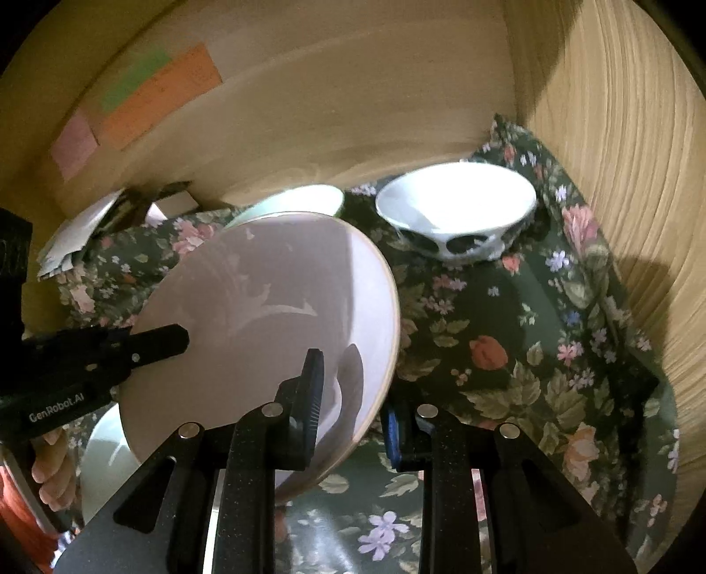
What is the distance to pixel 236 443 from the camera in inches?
2.41

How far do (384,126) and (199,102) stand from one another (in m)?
0.220

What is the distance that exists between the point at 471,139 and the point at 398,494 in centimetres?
34.0

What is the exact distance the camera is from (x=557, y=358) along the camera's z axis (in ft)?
0.449

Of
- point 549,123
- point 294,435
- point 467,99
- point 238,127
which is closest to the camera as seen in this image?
point 294,435

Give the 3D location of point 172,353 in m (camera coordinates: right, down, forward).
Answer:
(-0.108, 0.037, 0.141)

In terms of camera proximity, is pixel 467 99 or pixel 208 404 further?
pixel 467 99

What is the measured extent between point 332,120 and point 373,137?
5.0 cm

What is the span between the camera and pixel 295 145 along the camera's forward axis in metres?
0.280

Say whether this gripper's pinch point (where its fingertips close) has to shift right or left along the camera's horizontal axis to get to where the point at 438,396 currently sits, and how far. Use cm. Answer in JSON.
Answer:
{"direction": "right", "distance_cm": 5.5}

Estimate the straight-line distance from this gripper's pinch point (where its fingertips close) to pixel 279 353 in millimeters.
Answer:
46

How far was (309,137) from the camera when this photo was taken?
27.3cm

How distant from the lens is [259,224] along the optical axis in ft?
0.517

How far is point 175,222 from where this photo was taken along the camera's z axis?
0.276m

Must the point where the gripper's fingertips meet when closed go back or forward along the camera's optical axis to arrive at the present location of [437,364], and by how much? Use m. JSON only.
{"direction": "forward", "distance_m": 0.037}

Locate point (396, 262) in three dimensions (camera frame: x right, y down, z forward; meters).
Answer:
(0.044, -0.027, 0.238)

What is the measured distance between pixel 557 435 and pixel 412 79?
325 millimetres

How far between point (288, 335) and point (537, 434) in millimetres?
159

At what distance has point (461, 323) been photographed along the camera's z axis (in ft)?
0.592

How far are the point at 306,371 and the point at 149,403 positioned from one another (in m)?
0.098

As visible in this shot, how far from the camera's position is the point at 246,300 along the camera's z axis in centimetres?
17.1

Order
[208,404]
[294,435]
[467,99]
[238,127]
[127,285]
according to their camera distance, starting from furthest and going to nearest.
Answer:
[127,285] > [238,127] > [467,99] > [208,404] > [294,435]

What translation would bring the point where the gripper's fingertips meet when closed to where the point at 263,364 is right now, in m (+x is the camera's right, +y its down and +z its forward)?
(-0.050, 0.006, 0.023)

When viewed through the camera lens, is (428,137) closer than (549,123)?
No

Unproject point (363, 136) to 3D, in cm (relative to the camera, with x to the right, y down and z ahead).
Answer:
(1.9, -17.5, 26.9)

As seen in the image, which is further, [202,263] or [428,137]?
[428,137]

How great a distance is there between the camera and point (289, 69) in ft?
0.684
